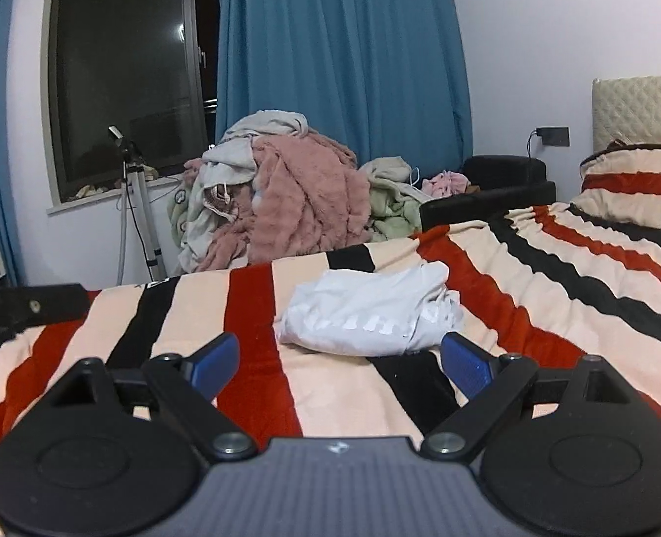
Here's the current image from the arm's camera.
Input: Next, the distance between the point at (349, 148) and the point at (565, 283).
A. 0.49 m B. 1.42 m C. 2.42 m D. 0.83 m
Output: B.
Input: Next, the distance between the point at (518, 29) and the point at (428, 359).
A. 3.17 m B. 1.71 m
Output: B.
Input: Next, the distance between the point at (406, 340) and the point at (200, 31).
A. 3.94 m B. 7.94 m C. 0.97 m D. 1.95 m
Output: D.
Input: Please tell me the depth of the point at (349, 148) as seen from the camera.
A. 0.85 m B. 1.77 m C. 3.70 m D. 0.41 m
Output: B.
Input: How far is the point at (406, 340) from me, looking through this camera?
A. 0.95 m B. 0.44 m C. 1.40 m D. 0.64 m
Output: B.
